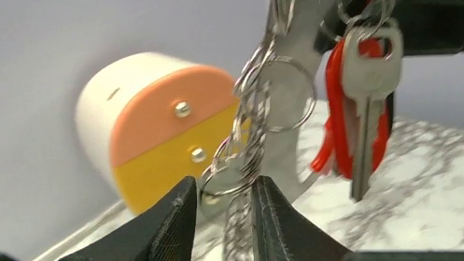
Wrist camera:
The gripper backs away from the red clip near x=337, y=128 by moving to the left.
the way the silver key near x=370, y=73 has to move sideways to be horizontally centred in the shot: left.
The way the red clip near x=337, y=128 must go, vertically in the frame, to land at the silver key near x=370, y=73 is up.
